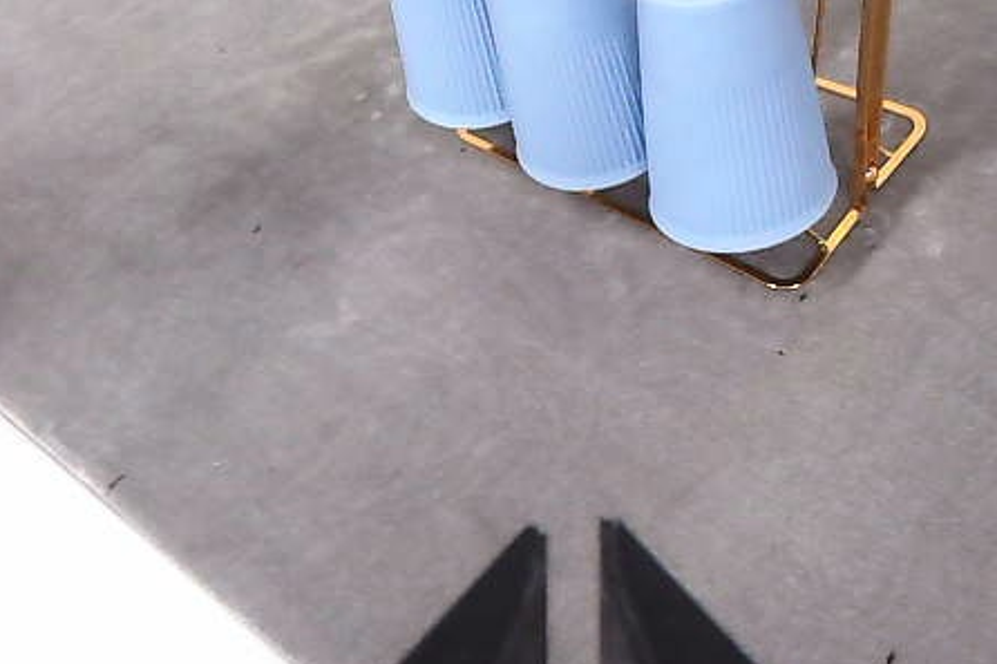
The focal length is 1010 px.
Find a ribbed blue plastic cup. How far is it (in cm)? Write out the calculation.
Position in the image: (736, 135)
Opposite edges: (645, 110), (811, 75)
Size in the image = sqrt((811 - 645)^2 + (110 - 75)^2) = 170 px
Actual size ≈ 6.5 cm
Depth = focal length * actual size / size in the image = 1010 * 6.5 / 170 = 38.6 cm
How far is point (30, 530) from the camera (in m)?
0.466
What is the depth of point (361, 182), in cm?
56.8
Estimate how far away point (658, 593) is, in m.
0.102
